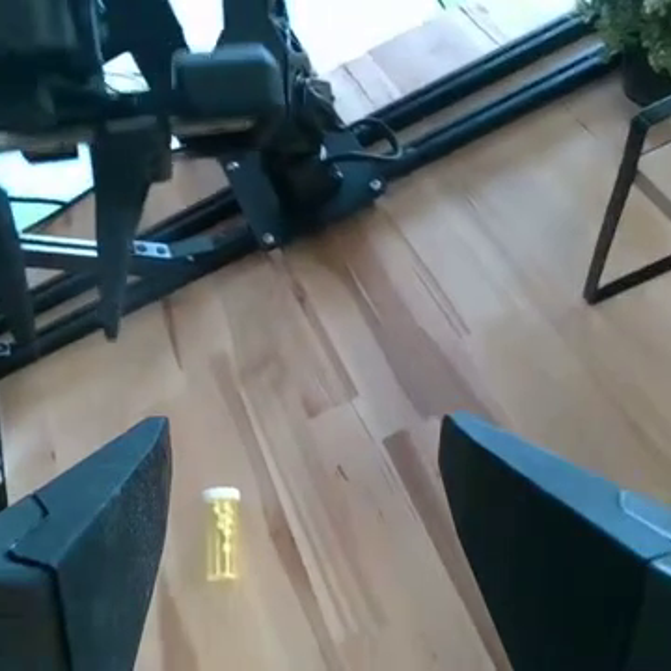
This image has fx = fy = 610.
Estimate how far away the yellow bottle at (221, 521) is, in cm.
43.3
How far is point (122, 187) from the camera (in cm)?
22.8
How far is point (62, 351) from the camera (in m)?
0.590
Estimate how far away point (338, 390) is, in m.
0.480
